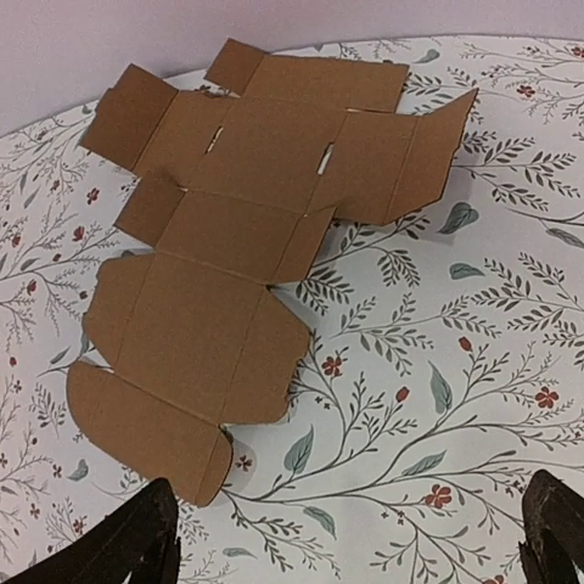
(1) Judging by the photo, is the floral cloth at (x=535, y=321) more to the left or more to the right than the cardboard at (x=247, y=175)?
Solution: right
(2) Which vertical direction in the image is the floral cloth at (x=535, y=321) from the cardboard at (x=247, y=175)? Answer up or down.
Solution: down
